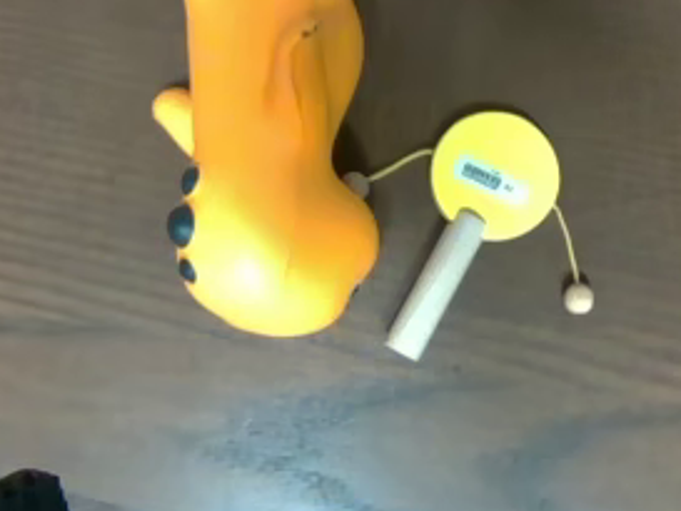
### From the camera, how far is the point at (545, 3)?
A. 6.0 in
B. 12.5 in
B

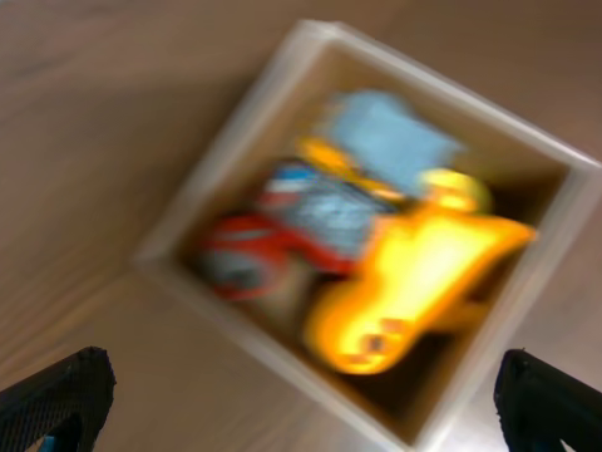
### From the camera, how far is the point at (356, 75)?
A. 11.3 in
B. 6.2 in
A

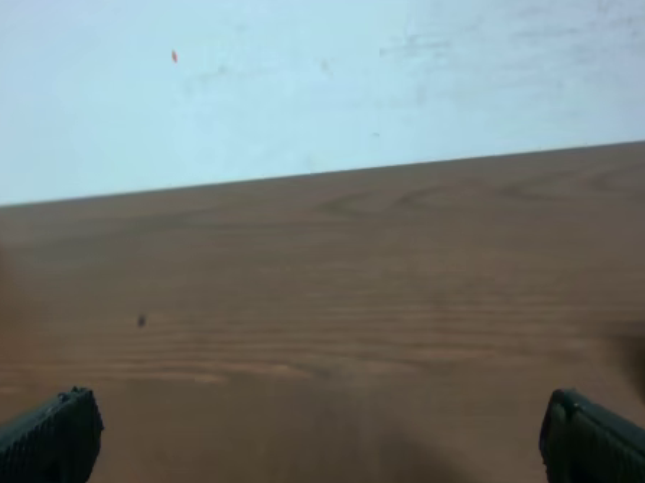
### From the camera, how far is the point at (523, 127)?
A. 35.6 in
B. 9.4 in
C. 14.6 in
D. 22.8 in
D

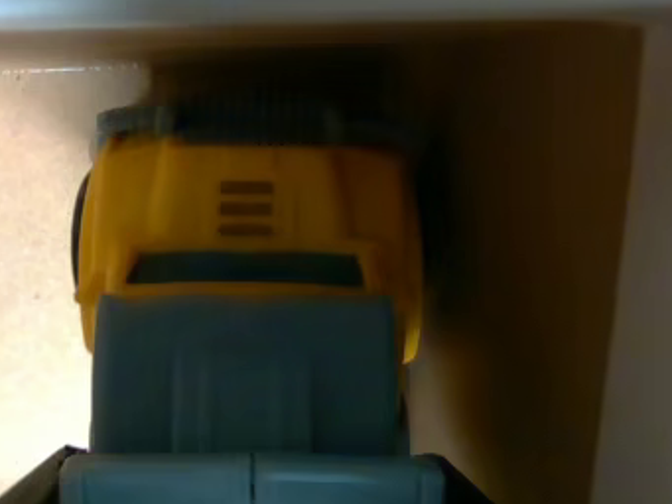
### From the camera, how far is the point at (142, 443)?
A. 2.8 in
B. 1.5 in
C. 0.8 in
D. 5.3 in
A

